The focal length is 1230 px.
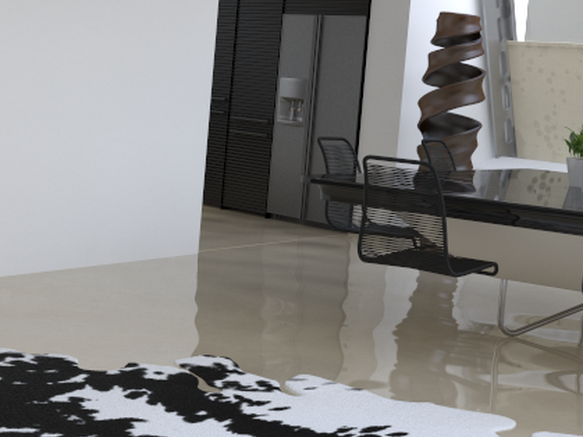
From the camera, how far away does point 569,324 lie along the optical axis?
6.79m

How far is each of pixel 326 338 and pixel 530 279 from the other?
3.40 ft

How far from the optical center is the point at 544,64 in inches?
402

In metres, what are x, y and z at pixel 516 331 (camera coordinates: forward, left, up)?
(6.29, -1.15, -0.57)

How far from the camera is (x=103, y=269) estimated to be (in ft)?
24.1

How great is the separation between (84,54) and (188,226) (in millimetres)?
1560

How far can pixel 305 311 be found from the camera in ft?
21.5

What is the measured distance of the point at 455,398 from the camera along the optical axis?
4.89 meters

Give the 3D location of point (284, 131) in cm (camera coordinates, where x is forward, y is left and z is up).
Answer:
(1072, 6, 76)

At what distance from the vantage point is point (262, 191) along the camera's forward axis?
10932mm

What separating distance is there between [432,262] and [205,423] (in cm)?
137

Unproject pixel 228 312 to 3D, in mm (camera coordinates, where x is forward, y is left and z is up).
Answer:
(6318, 318, -476)

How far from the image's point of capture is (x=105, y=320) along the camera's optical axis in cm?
585

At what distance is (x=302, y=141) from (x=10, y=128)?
4.17 meters

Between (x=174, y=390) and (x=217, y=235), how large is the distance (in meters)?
4.80

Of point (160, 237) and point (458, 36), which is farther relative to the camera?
point (458, 36)

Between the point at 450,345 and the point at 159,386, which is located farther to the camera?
the point at 450,345

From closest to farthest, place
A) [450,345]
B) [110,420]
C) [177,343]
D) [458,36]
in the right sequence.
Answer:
[110,420]
[177,343]
[450,345]
[458,36]

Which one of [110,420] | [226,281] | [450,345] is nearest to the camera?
[110,420]

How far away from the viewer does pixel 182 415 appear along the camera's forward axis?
4290 mm

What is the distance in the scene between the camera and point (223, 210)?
1125 cm

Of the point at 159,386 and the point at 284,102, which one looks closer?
the point at 159,386

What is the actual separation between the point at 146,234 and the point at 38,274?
103 centimetres
